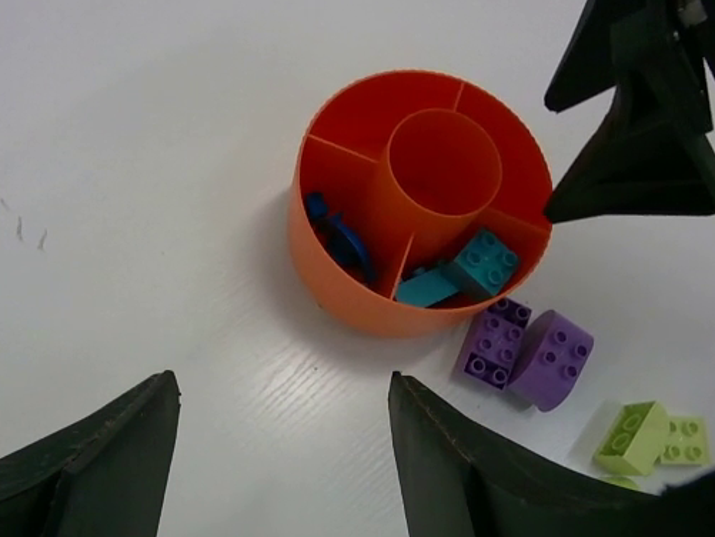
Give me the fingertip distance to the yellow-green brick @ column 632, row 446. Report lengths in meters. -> 0.304m.
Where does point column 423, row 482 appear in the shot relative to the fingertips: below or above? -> Below.
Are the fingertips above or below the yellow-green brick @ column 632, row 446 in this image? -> Above.
